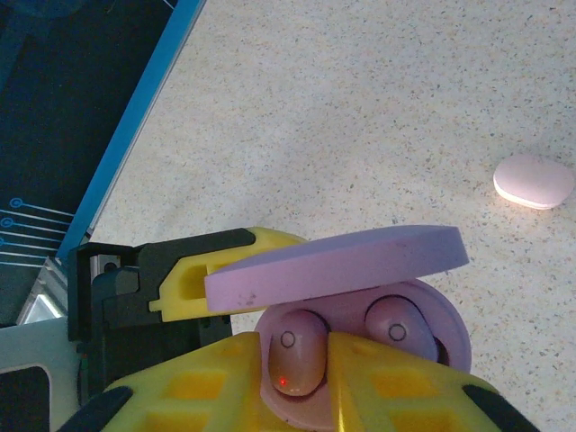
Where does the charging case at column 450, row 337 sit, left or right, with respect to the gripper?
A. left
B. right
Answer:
B
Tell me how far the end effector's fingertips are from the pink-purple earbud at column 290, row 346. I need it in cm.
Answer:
0.2 centimeters
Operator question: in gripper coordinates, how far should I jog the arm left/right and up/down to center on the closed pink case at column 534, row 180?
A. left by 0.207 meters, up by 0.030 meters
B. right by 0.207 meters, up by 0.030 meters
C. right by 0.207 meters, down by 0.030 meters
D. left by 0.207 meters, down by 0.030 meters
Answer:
C
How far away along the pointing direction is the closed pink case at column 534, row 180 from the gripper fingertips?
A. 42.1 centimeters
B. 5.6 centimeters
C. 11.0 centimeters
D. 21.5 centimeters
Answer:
D
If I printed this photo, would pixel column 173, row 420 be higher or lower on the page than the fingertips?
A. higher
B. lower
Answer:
B
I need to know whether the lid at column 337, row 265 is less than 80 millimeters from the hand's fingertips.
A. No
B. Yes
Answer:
B
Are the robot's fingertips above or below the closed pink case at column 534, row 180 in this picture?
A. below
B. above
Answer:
A
